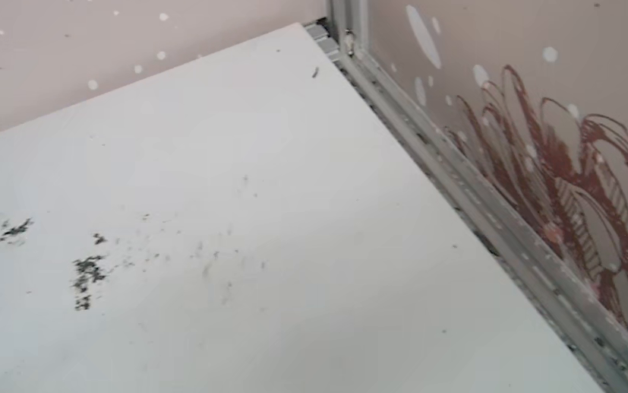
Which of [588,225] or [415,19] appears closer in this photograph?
[588,225]

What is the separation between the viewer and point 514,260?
1.400ft

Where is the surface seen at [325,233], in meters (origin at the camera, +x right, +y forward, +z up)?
(0.009, 0.403, -0.027)

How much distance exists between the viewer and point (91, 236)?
42.3 cm

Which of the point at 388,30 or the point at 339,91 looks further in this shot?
the point at 388,30

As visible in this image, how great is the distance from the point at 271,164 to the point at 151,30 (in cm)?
21.3

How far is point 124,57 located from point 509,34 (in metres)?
0.389

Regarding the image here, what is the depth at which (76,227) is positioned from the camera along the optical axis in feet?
1.411

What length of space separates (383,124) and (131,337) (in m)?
0.273

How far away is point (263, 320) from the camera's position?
1.187 feet

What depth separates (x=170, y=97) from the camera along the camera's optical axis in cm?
52.7

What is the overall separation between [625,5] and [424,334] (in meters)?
0.214

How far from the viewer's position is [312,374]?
0.335 meters

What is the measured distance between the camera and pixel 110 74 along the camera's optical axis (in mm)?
553

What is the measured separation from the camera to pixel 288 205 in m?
0.424

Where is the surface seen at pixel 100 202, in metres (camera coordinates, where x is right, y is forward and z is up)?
(-0.188, 0.446, -0.005)

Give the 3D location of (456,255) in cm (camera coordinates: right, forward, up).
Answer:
(10.4, 38.1, -4.1)

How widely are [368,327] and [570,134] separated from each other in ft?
0.604

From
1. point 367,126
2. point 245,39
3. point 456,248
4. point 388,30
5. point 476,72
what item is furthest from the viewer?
point 245,39

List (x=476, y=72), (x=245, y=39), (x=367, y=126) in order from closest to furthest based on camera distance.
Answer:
1. (x=476, y=72)
2. (x=367, y=126)
3. (x=245, y=39)

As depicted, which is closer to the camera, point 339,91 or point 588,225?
point 588,225

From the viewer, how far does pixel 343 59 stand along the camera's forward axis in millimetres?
578

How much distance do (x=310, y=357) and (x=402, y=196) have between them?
0.481ft
